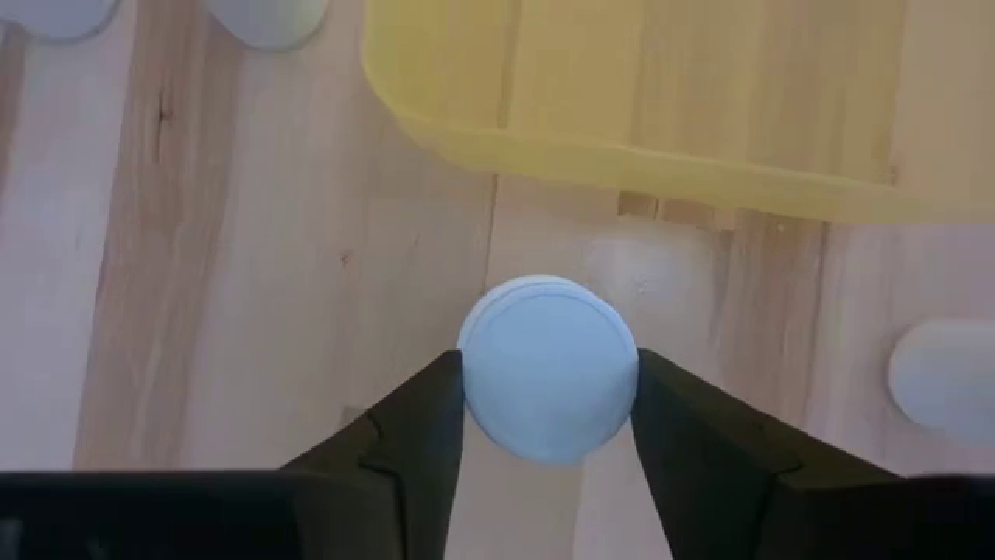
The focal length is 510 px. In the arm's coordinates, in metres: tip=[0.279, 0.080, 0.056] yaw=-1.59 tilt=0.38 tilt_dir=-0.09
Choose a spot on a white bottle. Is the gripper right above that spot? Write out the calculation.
White bottle: pixel (282, 25)
Spot straight below the gripper: (549, 370)
Gap right in the picture: about -0.083 m
Gap up in the picture: about 0.106 m
Picture right, in the arm's axes = (cos(yaw), sin(yaw)) = (cos(-1.59), sin(-1.59)) = (-0.019, -1.000)
Picture up, in the arm's axes = (-sin(yaw), cos(yaw)) = (1.000, -0.019)
Move = gap right * picture right + gap up * picture up = -0.083 * (-0.019, -1.000) + 0.106 * (1.000, -0.019) = (0.108, 0.081) m
Target = tip + move = (0.279, 0.080) + (0.108, 0.081) = (0.387, 0.161) m
Distance to move = sqrt(0.108^2 + 0.081^2) = 0.135 m
Lined up (within 0.02 m)? 0.135 >= 0.02, so no
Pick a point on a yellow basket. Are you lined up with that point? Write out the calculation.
Yellow basket: pixel (712, 101)
Spot straight below the gripper: (549, 370)
Gap right in the picture: about 0.068 m
Gap up in the picture: about 0.085 m
Picture right, in the arm's axes = (cos(yaw), sin(yaw)) = (cos(-1.59), sin(-1.59)) = (-0.019, -1.000)
Picture up, in the arm's axes = (-sin(yaw), cos(yaw)) = (1.000, -0.019)
Move = gap right * picture right + gap up * picture up = 0.068 * (-0.019, -1.000) + 0.085 * (1.000, -0.019) = (0.084, -0.070) m
Target = tip + move = (0.279, 0.080) + (0.084, -0.070) = (0.363, 0.010) m
Distance to move = sqrt(0.084^2 + (-0.070)^2) = 0.109 m
Lined up (within 0.02 m)? 0.109 >= 0.02, so no
